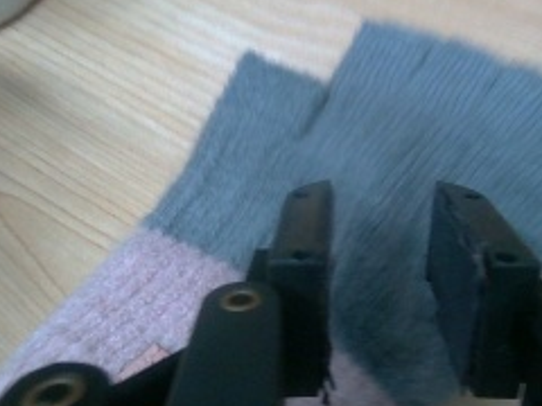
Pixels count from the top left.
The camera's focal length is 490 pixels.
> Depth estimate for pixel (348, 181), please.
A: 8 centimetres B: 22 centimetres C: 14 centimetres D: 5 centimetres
C
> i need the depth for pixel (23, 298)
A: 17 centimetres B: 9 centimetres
A
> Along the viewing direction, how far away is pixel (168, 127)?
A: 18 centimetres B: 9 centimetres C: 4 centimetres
A
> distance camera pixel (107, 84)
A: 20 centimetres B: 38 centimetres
A
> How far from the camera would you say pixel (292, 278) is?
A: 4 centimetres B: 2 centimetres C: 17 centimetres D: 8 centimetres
D
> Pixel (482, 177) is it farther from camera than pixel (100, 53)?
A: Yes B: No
B
